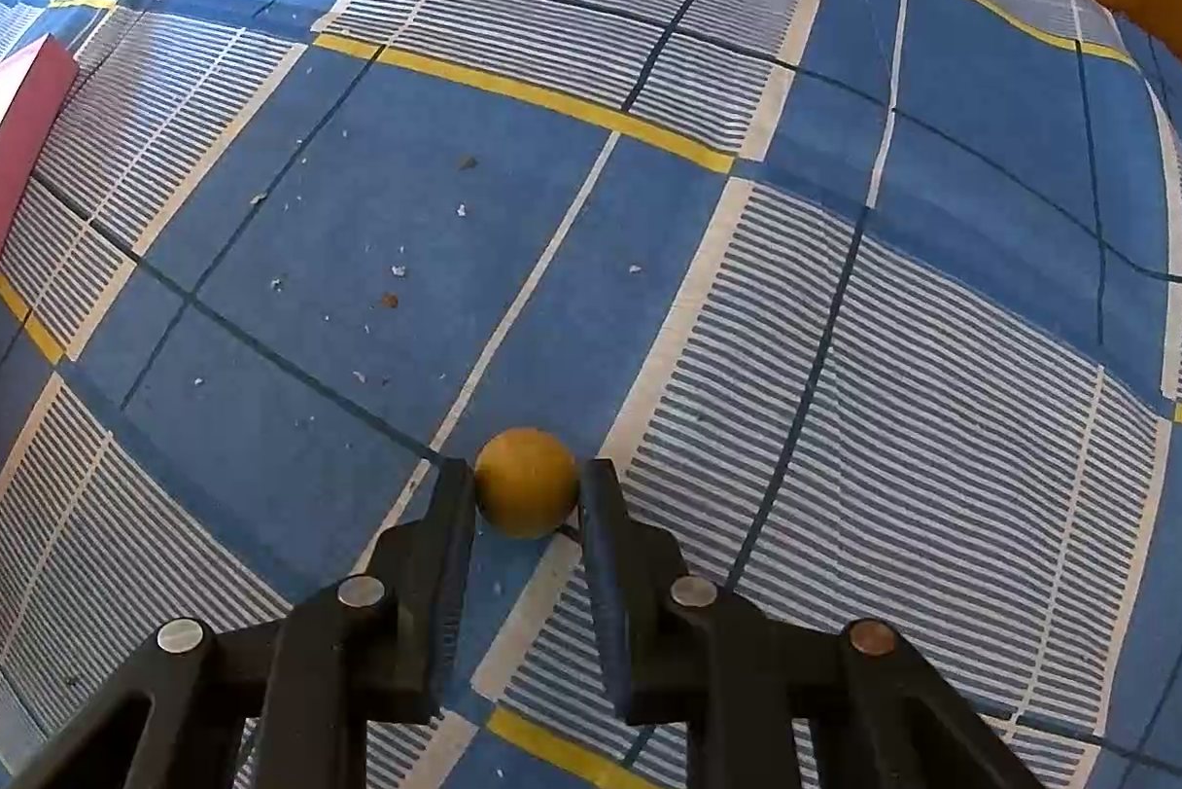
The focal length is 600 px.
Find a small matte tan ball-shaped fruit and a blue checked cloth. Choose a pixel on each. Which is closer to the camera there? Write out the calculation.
Small matte tan ball-shaped fruit: at (529, 479), depth ≈ 11.9 cm
Blue checked cloth: at (772, 189), depth ≈ 15.6 cm
Compare the depths: 11.9 < 15.6
Closer to the camera: small matte tan ball-shaped fruit
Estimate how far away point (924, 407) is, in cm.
12.7
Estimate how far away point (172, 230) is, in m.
0.18
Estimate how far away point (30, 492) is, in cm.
14.6
